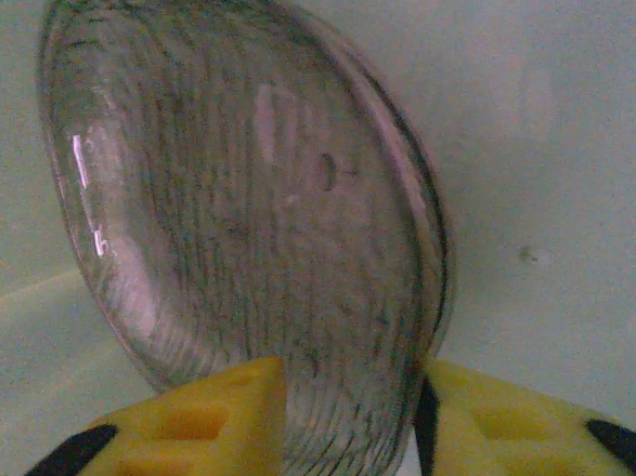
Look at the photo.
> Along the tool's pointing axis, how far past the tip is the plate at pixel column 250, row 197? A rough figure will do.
About 0.04m.
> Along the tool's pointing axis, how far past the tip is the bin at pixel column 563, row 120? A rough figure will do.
About 0.02m.
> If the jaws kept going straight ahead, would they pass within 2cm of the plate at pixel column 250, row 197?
Nope
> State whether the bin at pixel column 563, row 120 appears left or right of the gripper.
Right, no doubt.
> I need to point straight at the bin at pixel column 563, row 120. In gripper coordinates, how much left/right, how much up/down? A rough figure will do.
It's 0.04m right and 0.05m up in the gripper's frame.
